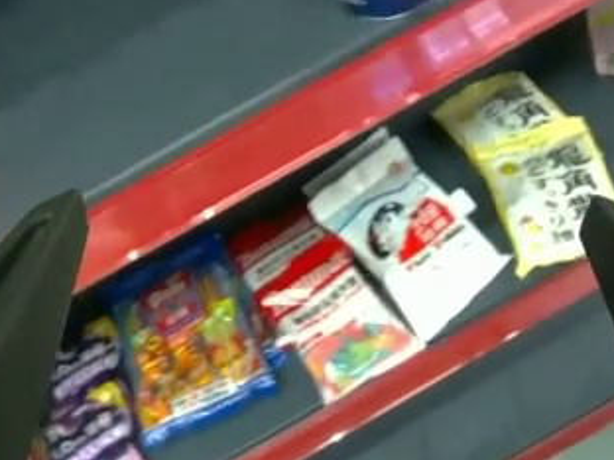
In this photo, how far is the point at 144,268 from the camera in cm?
84.6

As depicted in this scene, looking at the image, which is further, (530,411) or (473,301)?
(530,411)

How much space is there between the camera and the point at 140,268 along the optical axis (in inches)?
33.42

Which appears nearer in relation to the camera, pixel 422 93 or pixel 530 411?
pixel 422 93

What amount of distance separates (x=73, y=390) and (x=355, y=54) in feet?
1.997

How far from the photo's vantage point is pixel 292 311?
750mm

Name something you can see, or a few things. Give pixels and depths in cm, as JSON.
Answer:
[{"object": "snack packets", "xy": [349, 282], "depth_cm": 74.2}]

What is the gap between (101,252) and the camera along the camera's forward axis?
0.389 m

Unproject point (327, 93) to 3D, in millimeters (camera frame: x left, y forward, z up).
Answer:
(-12, 388, 81)

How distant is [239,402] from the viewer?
0.725 meters

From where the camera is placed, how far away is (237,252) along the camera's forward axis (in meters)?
0.859

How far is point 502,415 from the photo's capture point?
3.420ft

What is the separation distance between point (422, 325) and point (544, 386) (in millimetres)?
438

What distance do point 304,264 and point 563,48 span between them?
1.554ft

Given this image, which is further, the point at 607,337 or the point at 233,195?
the point at 607,337

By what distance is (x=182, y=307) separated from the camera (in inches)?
31.41

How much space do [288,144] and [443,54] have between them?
10.9 cm

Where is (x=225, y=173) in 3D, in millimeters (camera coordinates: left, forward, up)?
(49, 392, 33)
